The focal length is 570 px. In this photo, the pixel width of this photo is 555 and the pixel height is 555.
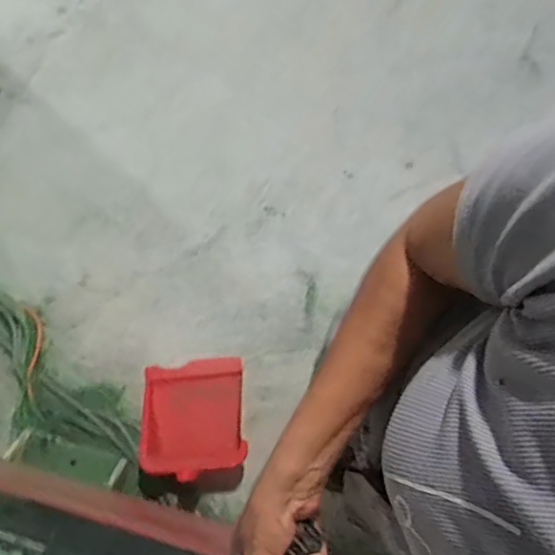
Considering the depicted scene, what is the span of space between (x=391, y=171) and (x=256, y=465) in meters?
0.89

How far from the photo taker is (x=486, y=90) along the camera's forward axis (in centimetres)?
197.6

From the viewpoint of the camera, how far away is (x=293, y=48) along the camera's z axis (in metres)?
1.73

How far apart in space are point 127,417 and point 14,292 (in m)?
0.53

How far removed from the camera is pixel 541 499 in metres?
0.22

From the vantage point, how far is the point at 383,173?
1629 mm

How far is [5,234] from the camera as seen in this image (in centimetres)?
160.2

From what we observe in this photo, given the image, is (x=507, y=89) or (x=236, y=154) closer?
(x=236, y=154)

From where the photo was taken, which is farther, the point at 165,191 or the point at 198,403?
the point at 165,191

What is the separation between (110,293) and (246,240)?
1.280 feet

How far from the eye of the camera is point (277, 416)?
1371 millimetres

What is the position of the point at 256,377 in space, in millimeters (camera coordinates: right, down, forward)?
(-54, 249, 1418)

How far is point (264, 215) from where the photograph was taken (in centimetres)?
156.9

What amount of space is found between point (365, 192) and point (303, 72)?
1.398 ft

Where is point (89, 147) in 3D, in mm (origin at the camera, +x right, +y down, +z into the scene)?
(-540, -373, 1629)

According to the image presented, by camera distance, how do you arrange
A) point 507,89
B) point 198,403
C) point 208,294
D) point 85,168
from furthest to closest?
1. point 507,89
2. point 85,168
3. point 208,294
4. point 198,403

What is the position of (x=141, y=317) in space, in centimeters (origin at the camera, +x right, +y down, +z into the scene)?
(-34.0, 9.9, 142.2)

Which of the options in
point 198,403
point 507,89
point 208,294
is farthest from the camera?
point 507,89

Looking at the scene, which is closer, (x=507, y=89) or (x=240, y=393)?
(x=240, y=393)

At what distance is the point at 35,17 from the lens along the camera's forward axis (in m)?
1.93

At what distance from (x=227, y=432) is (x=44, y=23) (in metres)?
1.49

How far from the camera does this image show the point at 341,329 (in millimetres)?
440
